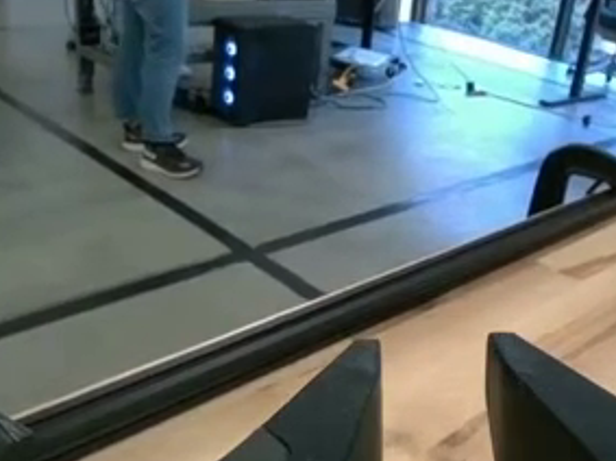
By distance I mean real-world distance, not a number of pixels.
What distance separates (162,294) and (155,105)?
1.17 m

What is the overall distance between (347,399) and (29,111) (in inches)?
151.50

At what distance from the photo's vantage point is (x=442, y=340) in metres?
0.44

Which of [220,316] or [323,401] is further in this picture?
[220,316]

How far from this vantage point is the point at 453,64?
17.472 ft

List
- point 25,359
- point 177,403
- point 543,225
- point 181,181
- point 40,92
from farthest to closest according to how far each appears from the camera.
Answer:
point 40,92
point 181,181
point 25,359
point 543,225
point 177,403

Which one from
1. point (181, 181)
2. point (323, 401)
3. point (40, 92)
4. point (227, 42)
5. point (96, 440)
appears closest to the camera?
point (323, 401)

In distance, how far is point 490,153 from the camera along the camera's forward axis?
3750 millimetres

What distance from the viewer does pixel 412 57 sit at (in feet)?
17.67

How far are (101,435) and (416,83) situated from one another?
4.81 metres

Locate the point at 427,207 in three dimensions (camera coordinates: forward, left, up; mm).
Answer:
(2970, -513, 97)

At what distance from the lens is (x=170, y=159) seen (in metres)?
3.09

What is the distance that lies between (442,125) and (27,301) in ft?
8.98

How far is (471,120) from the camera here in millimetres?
4281

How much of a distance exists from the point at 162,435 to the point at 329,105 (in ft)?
13.10

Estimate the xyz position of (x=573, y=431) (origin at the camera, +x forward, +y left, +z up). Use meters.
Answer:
(0.070, -0.028, -0.021)

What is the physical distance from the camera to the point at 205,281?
2243mm

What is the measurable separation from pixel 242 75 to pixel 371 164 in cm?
82.5

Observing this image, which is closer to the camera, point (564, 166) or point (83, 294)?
point (564, 166)

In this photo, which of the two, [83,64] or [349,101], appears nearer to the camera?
[83,64]

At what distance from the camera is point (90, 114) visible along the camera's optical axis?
368.7 centimetres

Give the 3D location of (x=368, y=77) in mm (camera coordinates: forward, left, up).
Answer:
(4733, -418, 1027)

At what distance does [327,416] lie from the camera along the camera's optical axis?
77mm
